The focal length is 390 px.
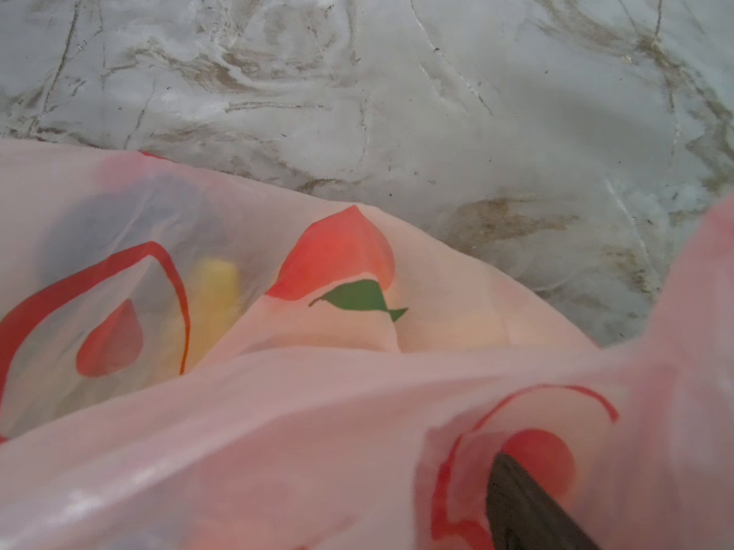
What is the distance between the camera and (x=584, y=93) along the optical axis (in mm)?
205

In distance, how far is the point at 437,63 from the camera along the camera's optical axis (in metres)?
0.210

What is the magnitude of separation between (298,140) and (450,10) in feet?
0.365

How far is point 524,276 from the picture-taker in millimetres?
187

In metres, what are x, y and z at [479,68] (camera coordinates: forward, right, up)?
(0.209, 0.060, 0.104)

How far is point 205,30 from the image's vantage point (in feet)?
0.707

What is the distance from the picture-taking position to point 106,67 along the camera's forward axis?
0.694 ft

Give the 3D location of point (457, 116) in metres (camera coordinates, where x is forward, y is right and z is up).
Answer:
(0.203, 0.047, 0.078)

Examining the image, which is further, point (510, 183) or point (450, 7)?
point (450, 7)

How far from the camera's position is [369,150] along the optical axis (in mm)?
200

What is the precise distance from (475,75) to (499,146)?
0.134ft

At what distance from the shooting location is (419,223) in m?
0.192

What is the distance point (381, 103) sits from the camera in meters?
0.205

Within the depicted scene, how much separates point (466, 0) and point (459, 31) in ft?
0.068

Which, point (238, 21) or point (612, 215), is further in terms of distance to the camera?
point (238, 21)

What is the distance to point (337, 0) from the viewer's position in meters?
0.218

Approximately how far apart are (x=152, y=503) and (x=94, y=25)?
0.263m

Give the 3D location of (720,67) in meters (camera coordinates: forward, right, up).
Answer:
(0.207, 0.180, 0.100)

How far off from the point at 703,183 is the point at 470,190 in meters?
0.108
